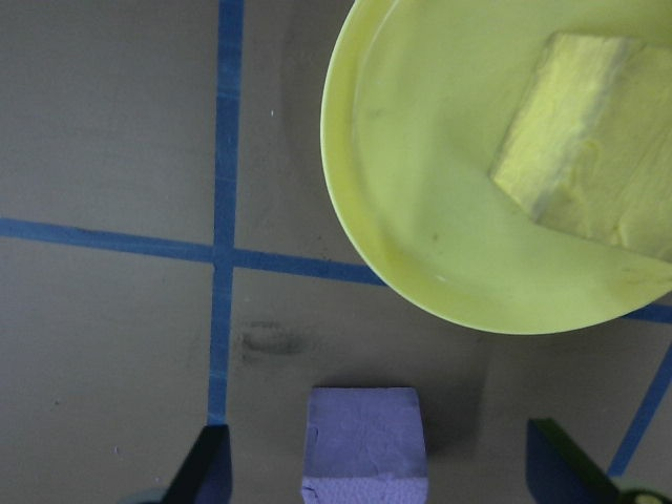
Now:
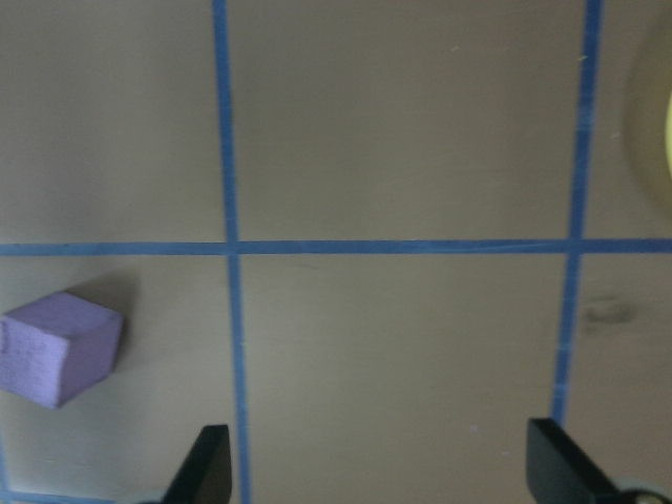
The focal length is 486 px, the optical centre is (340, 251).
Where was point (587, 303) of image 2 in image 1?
[242, 328]
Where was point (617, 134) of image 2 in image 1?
[276, 112]
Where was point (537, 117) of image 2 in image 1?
[162, 66]
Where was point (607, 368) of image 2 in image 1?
[268, 402]
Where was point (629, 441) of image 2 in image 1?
[294, 478]
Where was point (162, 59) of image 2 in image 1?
out of view
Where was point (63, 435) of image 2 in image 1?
out of view
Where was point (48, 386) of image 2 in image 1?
out of view
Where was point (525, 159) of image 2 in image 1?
[150, 127]
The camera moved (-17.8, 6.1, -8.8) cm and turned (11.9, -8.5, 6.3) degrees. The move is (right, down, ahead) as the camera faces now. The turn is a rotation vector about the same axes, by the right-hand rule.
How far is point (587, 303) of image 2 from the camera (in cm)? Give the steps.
Same point in image 1: (242, 328)
Lens distortion: small
With the camera's turn undone = (242, 328) rotated by (-11.9, 8.5, -6.3) degrees = (327, 441)
Shift in x = 327 - 587 = -260 px
Pixels from centre = 327 - 340 = -13 px
Depth = (focal length × move right - pixels from centre × move ahead) / shift = (486 × (-17.8) - (-13) × (-8.8)) / (-260) = (-8650.8 - 114.4) / (-260) = -8765.2 / (-260) = 33.7 cm
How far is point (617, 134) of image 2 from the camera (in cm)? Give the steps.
Same point in image 1: (276, 112)
Lens distortion: small
With the camera's turn undone = (276, 112) rotated by (-11.9, 8.5, -6.3) degrees = (341, 221)
Shift in x = 341 - 617 = -276 px
Pixels from centre = 341 - 340 = 1 px
Depth = (focal length × move right - pixels from centre × move ahead) / shift = (486 × (-17.8) - 1 × (-8.8)) / (-276) = (-8650.8 - (-8.8)) / (-276) = -8642 / (-276) = 31.3 cm
